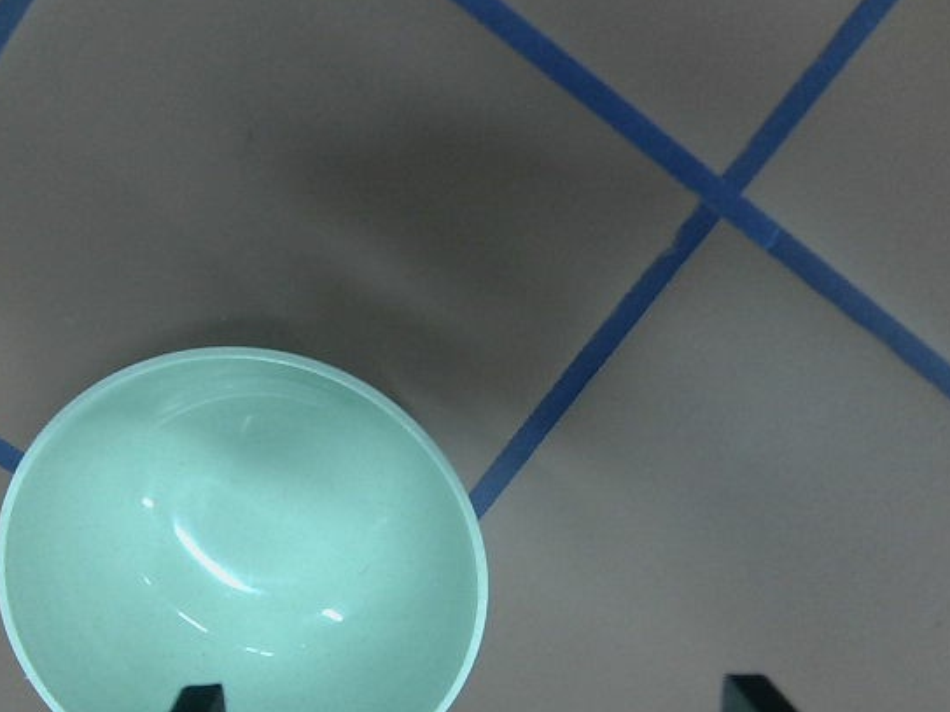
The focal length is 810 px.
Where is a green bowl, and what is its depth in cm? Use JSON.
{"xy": [231, 516], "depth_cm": 29.6}
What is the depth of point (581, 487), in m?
0.31
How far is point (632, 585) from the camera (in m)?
0.32
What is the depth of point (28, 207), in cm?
28.5
